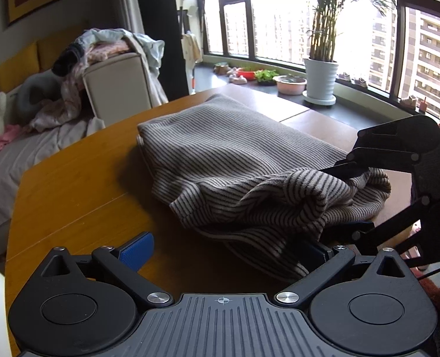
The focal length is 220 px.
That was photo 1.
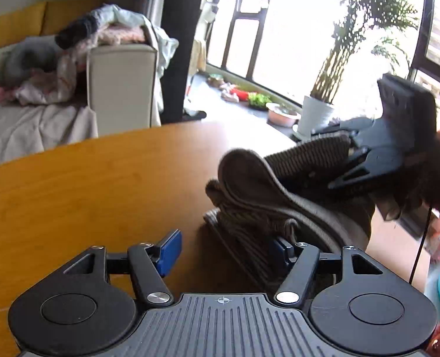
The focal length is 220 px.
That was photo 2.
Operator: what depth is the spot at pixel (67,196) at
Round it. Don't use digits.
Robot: Twenty-three centimetres
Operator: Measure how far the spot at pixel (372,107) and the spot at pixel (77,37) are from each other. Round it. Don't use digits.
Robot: Two hundred fourteen centimetres
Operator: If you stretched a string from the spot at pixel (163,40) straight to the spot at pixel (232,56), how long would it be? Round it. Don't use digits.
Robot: Two hundred sixty-nine centimetres
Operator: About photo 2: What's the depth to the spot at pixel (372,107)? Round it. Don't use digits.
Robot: One hundred fifty-seven centimetres
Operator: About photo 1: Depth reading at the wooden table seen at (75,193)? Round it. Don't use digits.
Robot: Twenty-eight centimetres
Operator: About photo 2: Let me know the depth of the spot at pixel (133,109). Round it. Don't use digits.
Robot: Seventy-two centimetres
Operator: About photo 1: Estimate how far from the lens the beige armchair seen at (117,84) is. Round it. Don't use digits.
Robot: Seventy-two centimetres
